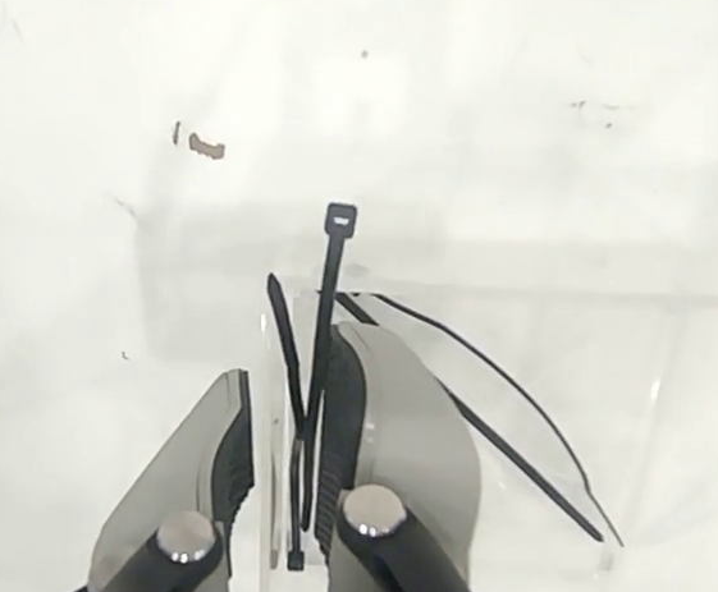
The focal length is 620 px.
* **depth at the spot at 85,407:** 137mm.
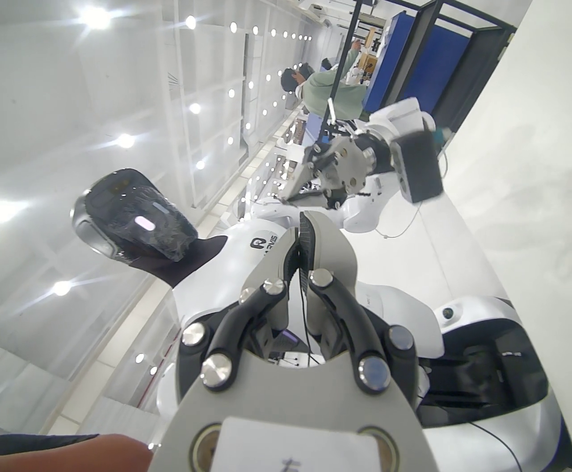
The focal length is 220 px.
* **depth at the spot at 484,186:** 503mm.
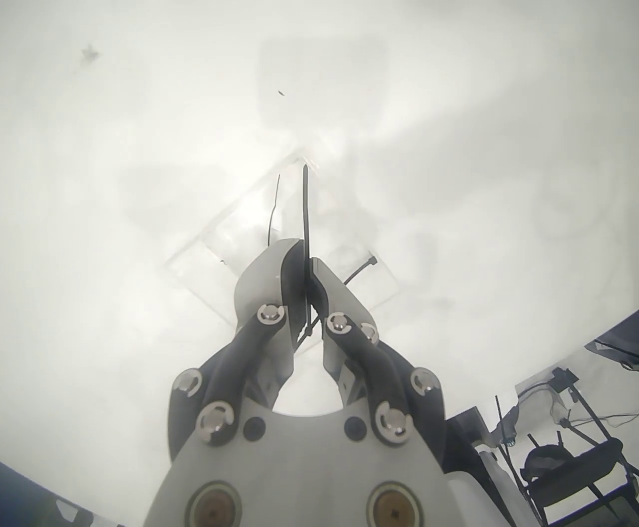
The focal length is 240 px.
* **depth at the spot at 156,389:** 215mm.
